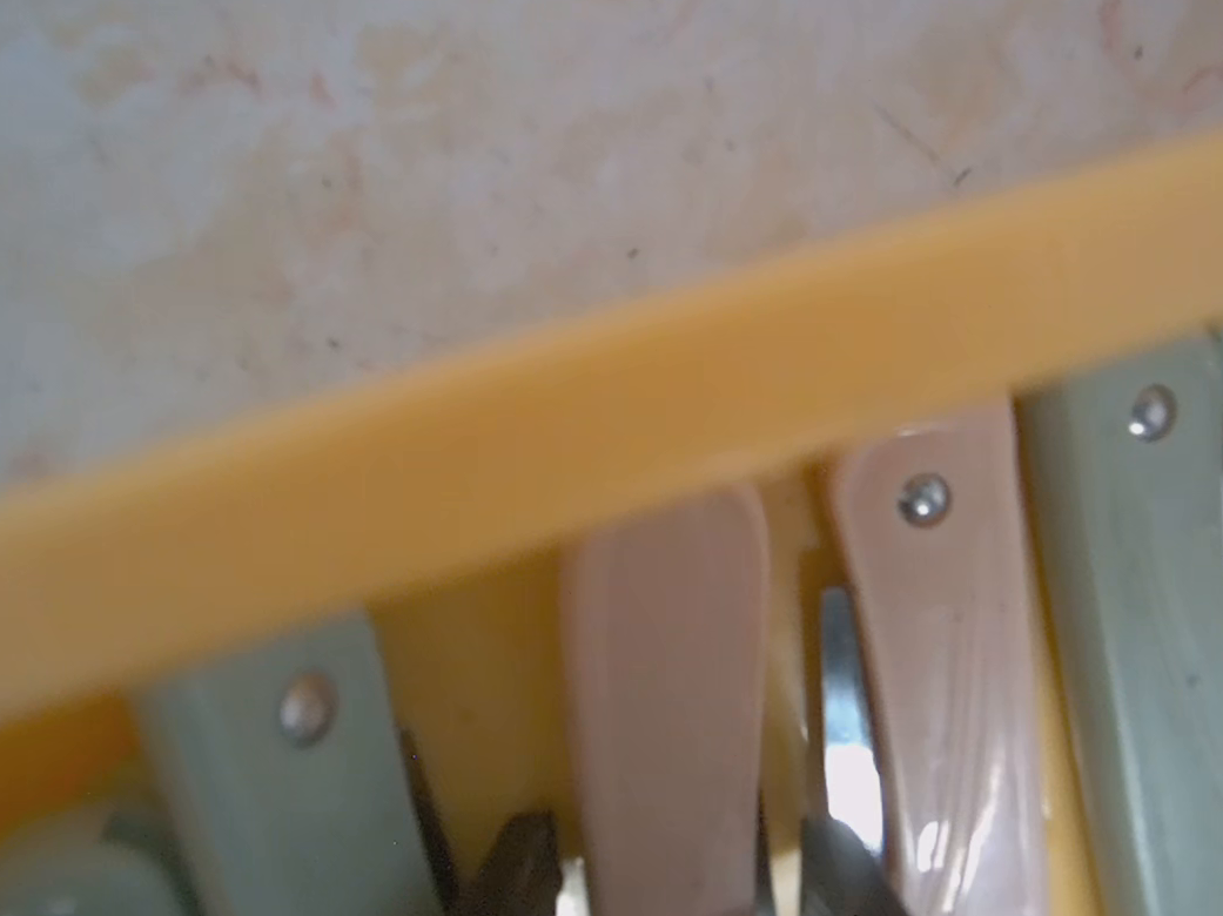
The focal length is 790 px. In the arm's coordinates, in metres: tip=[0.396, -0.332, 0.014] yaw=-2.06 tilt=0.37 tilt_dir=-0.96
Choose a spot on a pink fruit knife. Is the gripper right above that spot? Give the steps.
Pink fruit knife: pixel (667, 684)
Where the gripper would land: (643, 817)
Error right in the image ≈ 0.001 m
Error up in the image ≈ 0.022 m
Image right, in the arm's axes = (cos(yaw), sin(yaw)) = (cos(-2.06), sin(-2.06)) = (-0.470, -0.883)
Image up, in the arm's axes = (-sin(yaw), cos(yaw)) = (0.883, -0.470)
Move = error right * image right + error up * image up = 0.001 * (-0.470, -0.883) + 0.022 * (0.883, -0.470) = (0.019, -0.011) m
Goal = tip + move = (0.396, -0.332) + (0.019, -0.011) = (0.415, -0.343) m
Distance to move = sqrt(0.019^2 + (-0.011)^2) = 0.022 m
Lined up (within 0.02 m)? 0.022 >= 0.02, so no
